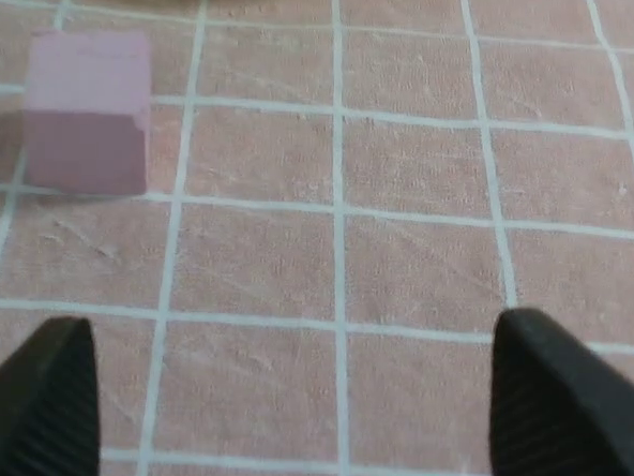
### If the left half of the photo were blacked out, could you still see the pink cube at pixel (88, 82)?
no

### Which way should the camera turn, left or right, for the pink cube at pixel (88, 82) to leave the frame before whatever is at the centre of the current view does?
right

